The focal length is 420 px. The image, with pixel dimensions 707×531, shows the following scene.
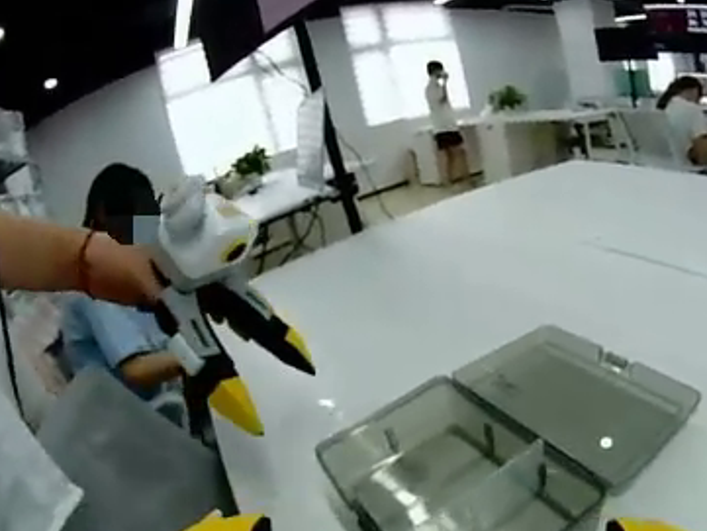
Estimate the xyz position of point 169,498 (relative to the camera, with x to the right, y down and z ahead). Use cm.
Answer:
(-15.5, 17.1, 26.7)

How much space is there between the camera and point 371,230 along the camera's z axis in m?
0.939

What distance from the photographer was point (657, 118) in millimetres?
1558

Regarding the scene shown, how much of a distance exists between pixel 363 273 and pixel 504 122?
3.537m

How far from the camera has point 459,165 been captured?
4.559 meters

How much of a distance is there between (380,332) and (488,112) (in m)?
4.394

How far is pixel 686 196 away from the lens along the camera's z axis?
0.656 metres

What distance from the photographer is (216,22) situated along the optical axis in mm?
1045

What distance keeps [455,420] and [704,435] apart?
0.197 meters

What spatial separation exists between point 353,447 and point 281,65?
529.4cm

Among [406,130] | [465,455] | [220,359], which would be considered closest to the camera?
[465,455]

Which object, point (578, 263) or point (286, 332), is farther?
point (578, 263)

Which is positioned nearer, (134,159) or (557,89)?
(134,159)

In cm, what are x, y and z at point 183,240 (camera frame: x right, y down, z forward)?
(-13.0, -2.3, 29.8)

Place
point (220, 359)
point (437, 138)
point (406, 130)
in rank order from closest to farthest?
point (220, 359), point (437, 138), point (406, 130)

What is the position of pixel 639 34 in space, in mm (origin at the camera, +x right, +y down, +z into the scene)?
(2238, -2152, 2533)

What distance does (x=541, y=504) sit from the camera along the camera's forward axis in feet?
0.687

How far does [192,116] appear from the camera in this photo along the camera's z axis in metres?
4.590

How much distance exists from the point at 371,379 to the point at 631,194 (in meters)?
0.717

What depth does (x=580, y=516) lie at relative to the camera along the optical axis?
15.4cm

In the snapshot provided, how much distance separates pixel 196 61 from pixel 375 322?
5187 mm

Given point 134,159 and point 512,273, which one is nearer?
point 512,273

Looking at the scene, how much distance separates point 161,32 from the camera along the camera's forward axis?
4.206m
